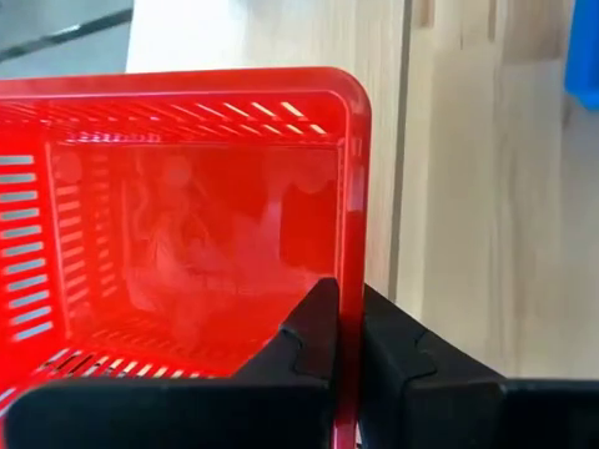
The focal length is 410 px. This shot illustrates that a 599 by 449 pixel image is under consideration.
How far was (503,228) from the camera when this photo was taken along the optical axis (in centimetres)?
29.0

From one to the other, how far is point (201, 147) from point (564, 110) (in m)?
0.253

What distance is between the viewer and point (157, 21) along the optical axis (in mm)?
517

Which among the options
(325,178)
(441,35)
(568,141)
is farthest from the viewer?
(441,35)

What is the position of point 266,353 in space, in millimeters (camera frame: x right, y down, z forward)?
(-5, 21, 66)

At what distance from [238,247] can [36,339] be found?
0.403 ft

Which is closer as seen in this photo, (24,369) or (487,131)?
(24,369)

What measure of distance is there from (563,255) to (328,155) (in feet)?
0.644

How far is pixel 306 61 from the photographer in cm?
39.6

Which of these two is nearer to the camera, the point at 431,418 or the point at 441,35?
the point at 431,418

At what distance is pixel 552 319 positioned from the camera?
26.9 cm

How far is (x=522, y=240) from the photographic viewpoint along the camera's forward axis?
283mm

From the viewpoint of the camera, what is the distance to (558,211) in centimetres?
27.4

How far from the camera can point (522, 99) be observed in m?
0.295

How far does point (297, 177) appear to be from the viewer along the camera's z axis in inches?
7.35

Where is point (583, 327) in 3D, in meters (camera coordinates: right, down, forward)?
(0.188, 0.068, 0.259)

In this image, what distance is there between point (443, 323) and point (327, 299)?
24.6 centimetres
